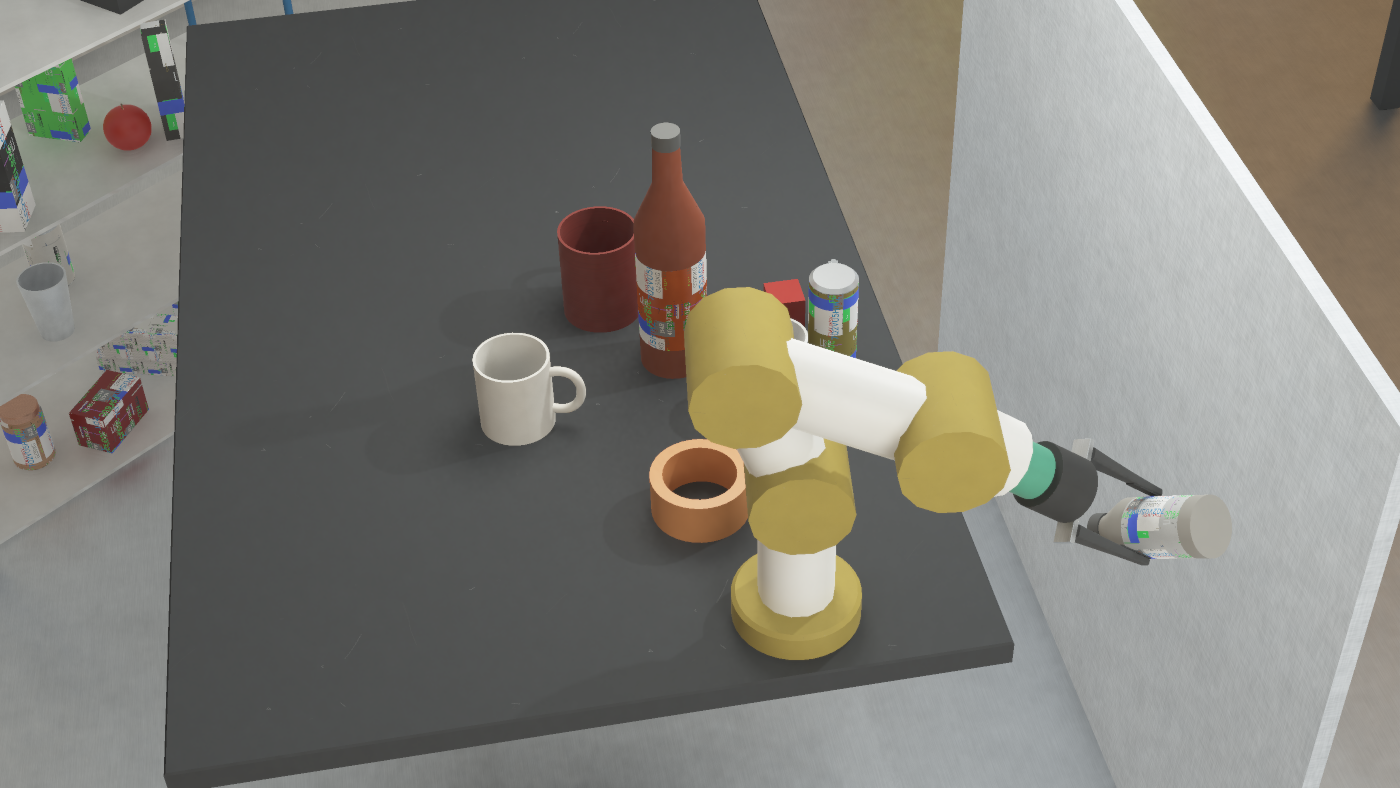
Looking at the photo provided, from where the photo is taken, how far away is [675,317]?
2.107 metres

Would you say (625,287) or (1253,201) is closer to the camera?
(1253,201)

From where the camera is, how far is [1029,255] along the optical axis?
2814 millimetres

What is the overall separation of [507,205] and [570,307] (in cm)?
25.1

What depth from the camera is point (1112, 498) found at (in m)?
2.594

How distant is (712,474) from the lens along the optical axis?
203.3 cm

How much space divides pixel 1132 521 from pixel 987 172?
1231 millimetres

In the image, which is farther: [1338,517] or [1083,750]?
[1083,750]

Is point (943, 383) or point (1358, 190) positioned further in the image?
point (1358, 190)

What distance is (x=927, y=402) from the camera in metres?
1.662

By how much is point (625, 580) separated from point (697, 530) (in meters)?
0.089

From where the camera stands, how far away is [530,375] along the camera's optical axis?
2.124 metres

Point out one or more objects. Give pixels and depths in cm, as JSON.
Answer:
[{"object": "mug", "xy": [598, 269], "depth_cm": 216.8}]

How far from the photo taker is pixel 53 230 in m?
3.168

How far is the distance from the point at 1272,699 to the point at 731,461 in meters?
0.666

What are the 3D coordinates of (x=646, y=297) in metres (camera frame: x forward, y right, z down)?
(2.103, -0.057, -0.103)

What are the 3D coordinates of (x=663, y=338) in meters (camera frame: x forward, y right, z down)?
(2.128, -0.040, -0.060)

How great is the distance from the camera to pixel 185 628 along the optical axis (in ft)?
6.252
